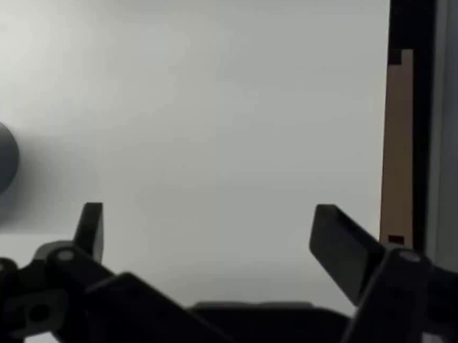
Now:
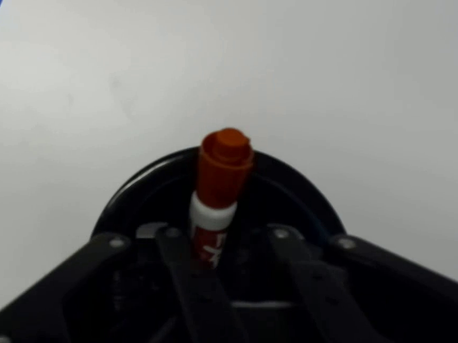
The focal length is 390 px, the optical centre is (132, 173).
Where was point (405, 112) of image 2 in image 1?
[73, 28]
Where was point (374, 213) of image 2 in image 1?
[73, 95]
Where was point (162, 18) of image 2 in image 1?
out of view
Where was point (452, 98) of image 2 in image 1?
[99, 8]
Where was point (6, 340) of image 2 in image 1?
on the gripper
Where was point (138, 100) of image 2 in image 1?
out of view
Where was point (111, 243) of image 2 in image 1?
on the gripper
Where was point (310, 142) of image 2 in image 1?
[23, 68]
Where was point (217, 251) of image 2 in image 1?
out of view
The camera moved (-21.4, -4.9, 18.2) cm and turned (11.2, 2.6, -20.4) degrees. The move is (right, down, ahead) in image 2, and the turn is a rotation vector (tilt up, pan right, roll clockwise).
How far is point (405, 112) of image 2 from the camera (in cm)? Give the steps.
Same point in image 1: (73, 28)
Lens distortion: small
Without the rotation = (73, 28) rotated by (-11.2, -2.6, 20.4) degrees = (98, 94)
Shift in x = 98 - 405 = -307 px
Pixels from centre = 98 - 132 = -34 px
Depth = (focal length * move right - pixels from centre * move ahead) / shift = (390 * (-21.4) - (-34) * 18.2) / (-307) = (-8346 - (-618.8)) / (-307) = -7727.2 / (-307) = 25.2 cm
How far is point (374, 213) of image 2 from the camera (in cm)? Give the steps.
Same point in image 1: (73, 95)
Lens distortion: small
Without the rotation = (73, 95) rotated by (-11.2, -2.6, 20.4) degrees = (74, 152)
Shift in x = 74 - 374 = -300 px
Pixels from centre = 74 - 132 = -58 px
Depth = (focal length * move right - pixels from centre * move ahead) / shift = (390 * (-21.4) - (-58) * 18.2) / (-300) = (-8346 - (-1055.6)) / (-300) = -7290.4 / (-300) = 24.3 cm
